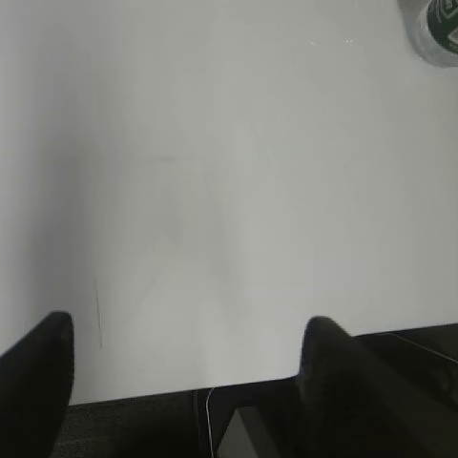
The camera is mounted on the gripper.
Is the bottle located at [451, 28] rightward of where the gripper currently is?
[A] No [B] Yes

[B] Yes

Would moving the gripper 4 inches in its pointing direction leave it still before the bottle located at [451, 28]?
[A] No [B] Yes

[B] Yes

